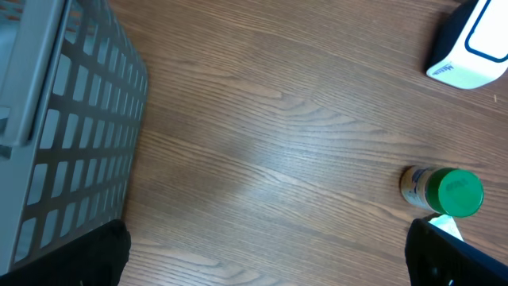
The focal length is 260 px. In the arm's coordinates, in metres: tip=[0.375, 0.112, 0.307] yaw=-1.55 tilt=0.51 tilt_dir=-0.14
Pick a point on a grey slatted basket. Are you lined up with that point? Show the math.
Grey slatted basket: at (75, 76)
Spot straight below the gripper: (236, 174)
Offset right in the picture ≈ -0.115 m
Offset up in the picture ≈ 0.081 m
Picture right, in the arm's axes = (cos(yaw), sin(yaw)) = (cos(-1.55), sin(-1.55)) = (0.021, -1.000)
Picture up, in the arm's axes = (-sin(yaw), cos(yaw)) = (1.000, 0.021)
Move = offset right * picture right + offset up * picture up = -0.115 * (0.021, -1.000) + 0.081 * (1.000, 0.021) = (0.079, 0.117) m
Goal = tip + move = (0.375, 0.112) + (0.079, 0.117) = (0.454, 0.229) m
Length of the move = sqrt(0.079^2 + 0.117^2) = 0.141 m
Lined up (within 0.02 m)? 0.141 >= 0.02, so no
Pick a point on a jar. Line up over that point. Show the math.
Jar: at (443, 190)
Spot straight below the gripper: (236, 174)
Offset right in the picture ≈ 0.275 m
Offset up in the picture ≈ -0.014 m
Picture right, in the arm's axes = (cos(yaw), sin(yaw)) = (cos(-1.55), sin(-1.55)) = (0.021, -1.000)
Picture up, in the arm's axes = (-sin(yaw), cos(yaw)) = (1.000, 0.021)
Move = offset right * picture right + offset up * picture up = 0.275 * (0.021, -1.000) + (-0.014) * (1.000, 0.021) = (-0.008, -0.275) m
Goal = tip + move = (0.375, 0.112) + (-0.008, -0.275) = (0.367, -0.163) m
Length of the move = sqrt((-0.008)^2 + (-0.275)^2) = 0.275 m
Lined up already (within 0.02 m)? 0.275 >= 0.02, so no
